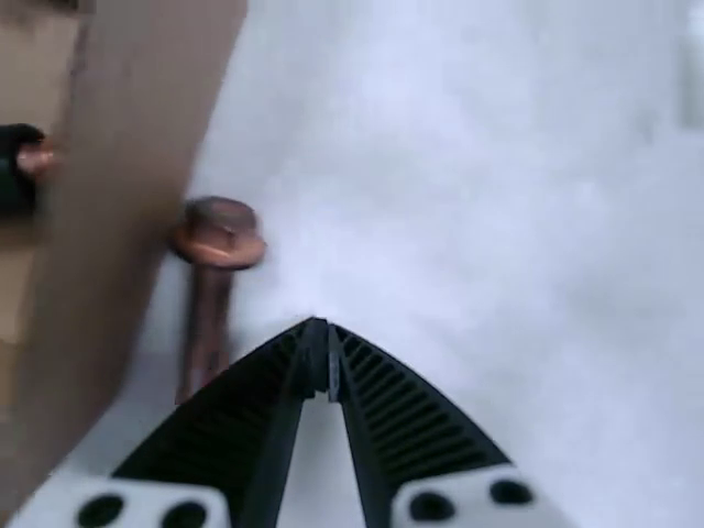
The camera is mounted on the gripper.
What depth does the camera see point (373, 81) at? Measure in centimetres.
11.0 cm
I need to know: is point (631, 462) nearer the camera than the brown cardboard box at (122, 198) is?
No
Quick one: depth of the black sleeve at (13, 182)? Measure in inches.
4.0 in
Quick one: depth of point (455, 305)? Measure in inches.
4.9 in
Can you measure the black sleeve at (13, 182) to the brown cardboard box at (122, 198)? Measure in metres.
0.032 m
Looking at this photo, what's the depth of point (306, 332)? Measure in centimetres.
12.4 cm
